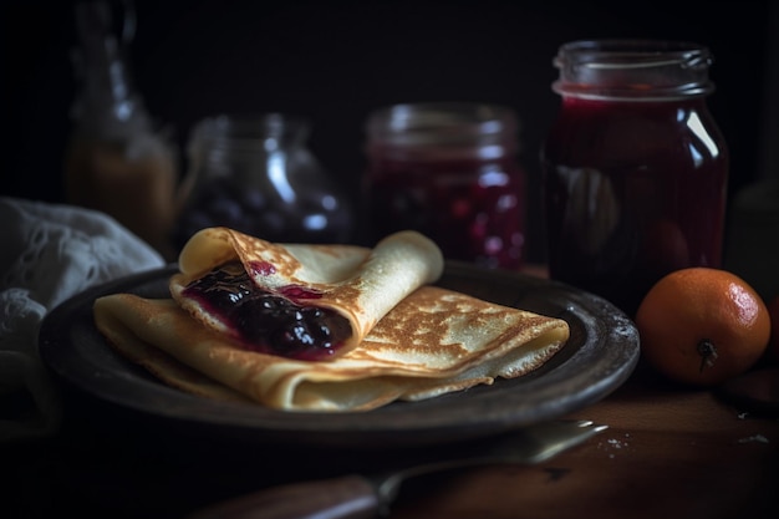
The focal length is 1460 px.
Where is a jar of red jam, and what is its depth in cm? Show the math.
Position in the image: (634, 167)
Endpoints: (626, 311), (641, 40)
Size in pixels = √((641 − 626)² + (311 − 40)²) = 271 px
Physical size ≈ 13.2 cm
Depth = focal length × physical size / size in pixels = 1460 × 13.2 / 271 = 71.1 cm
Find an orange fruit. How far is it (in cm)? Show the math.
Position in the image: (702, 326)
Endpoints: (636, 324), (769, 329)
Size in pixels = √((769 − 636)² + (329 − 324)²) = 133 px
Physical size ≈ 5.9 cm
Depth = focal length × physical size / size in pixels = 1460 × 5.9 / 133 = 64.8 cm
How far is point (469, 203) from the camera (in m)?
0.848
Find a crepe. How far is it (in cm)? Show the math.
Position in the image: (356, 375)
Endpoints: (95, 319), (565, 334)
Size in pixels = √((565 − 95)² + (334 − 319)²) = 470 px
Physical size ≈ 20.0 cm
Depth = focal length × physical size / size in pixels = 1460 × 20.0 / 470 = 62.1 cm
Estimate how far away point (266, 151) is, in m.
0.912
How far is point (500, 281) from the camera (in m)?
0.721
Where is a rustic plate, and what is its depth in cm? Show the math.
Position in the image: (378, 427)
Endpoints: (60, 377), (632, 367)
Size in pixels = √((632 − 60)² + (377 − 367)²) = 572 px
Physical size ≈ 22.3 cm
Depth = focal length × physical size / size in pixels = 1460 × 22.3 / 572 = 56.9 cm
